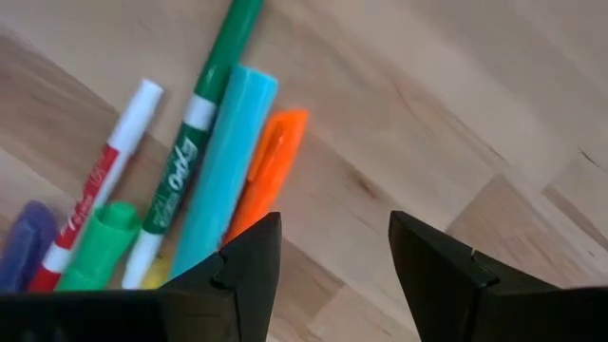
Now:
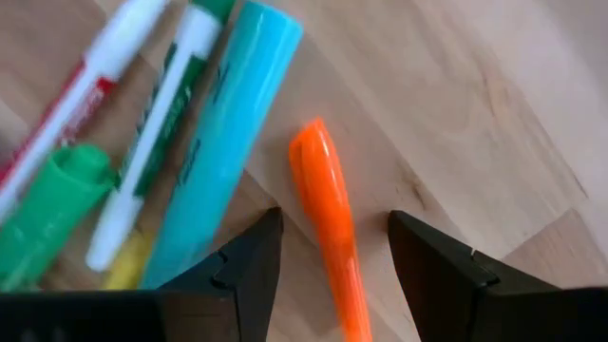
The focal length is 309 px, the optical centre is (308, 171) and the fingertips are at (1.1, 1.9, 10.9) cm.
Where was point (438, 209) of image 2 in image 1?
[386, 197]
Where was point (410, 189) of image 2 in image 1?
[357, 183]
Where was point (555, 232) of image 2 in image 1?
[488, 196]
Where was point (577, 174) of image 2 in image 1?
[493, 146]
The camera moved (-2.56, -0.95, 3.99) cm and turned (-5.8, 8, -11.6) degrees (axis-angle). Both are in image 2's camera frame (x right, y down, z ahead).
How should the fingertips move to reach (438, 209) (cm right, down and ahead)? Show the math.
Match in image 1: (386, 197)
Lens distortion: small
Without the rotation = (386, 197) rotated by (5.8, -8, 11.6) degrees = (338, 176)
Disparity in x = 338 - 438 = -100 px
Pixels from centre = 338 - 308 = 30 px
Depth = (focal length * move right - pixels from centre * move ahead) / disparity = (309 * (-2.56) - 30 * 3.99) / (-100) = (-791.04 - 119.7) / (-100) = -910.74 / (-100) = 9.1 cm
Right of the camera = (x - centre x) * depth / focal length = (438 - 308) * 9.1 / 309 = 3.8 cm
Down from the camera = (y - centre y) * depth / focal length = (209 - 171) * 9.1 / 309 = 1.1 cm
From the fingertips = (right, down, depth) - fingertips = (3.8, 1.1, 9.1) - (1.1, 1.9, 10.9) = (2.7, -0.8, -1.8) cm
Between the fingers? maybe
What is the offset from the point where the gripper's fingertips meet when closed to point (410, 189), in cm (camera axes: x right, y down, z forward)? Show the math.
Match in image 1: (357, 183)
Lens distortion: small
Without the rotation = (357, 183) rotated by (5.8, -8, 11.6) degrees = (313, 157)
Disparity in x = 313 - 410 = -97 px
Pixels from centre = 313 - 308 = 5 px
Depth = (focal length * move right - pixels from centre * move ahead) / disparity = (309 * (-2.56) - 5 * 3.99) / (-97) = (-791.04 - 19.95) / (-97) = -810.99 / (-97) = 8.4 cm
Right of the camera = (x - centre x) * depth / focal length = (410 - 308) * 8.4 / 309 = 2.8 cm
Down from the camera = (y - centre y) * depth / focal length = (189 - 171) * 8.4 / 309 = 0.5 cm
From the fingertips = (right, down, depth) - fingertips = (2.8, 0.5, 8.4) - (1.1, 1.9, 10.9) = (1.7, -1.4, -2.5) cm
Between the fingers? no
